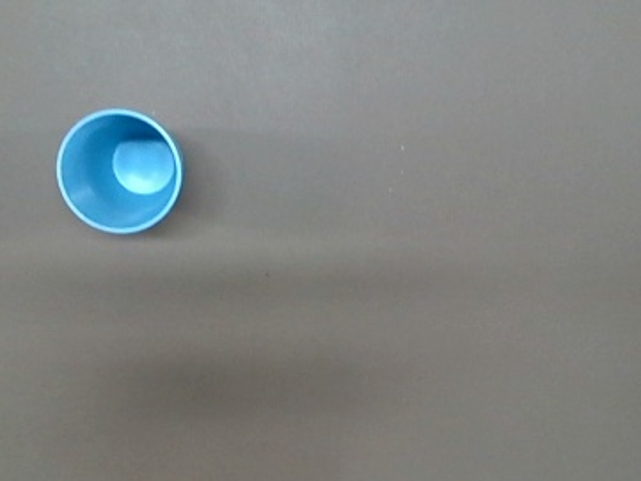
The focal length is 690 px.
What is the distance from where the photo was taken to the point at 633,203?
1.892ft

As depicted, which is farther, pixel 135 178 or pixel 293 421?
pixel 293 421

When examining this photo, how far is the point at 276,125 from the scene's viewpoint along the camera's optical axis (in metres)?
0.536

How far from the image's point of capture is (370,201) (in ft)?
1.821

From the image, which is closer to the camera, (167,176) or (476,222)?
(167,176)

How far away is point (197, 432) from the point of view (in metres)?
0.576

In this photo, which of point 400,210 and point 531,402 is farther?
point 531,402

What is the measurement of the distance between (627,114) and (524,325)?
18.5 cm

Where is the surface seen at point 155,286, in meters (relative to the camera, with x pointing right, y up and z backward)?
(-0.134, -0.038, -0.550)

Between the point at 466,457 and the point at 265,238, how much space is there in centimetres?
26.1

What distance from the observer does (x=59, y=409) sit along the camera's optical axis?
56.0cm

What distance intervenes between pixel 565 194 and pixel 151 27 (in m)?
0.350

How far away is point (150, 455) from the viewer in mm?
576

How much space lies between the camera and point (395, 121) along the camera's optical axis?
0.545 m

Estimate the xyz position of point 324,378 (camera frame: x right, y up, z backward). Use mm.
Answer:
(2, -117, -578)

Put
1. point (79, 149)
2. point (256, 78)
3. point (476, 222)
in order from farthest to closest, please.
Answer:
point (476, 222) → point (256, 78) → point (79, 149)

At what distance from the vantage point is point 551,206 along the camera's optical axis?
57.0cm

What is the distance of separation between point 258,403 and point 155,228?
0.564 feet

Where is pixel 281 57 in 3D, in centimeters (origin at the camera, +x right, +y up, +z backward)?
(-3.0, 13.9, -52.7)

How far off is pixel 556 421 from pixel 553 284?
0.403 ft

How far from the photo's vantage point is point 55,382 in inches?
21.85

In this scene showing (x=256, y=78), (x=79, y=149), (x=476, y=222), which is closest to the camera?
(x=79, y=149)

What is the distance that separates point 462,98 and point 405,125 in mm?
48
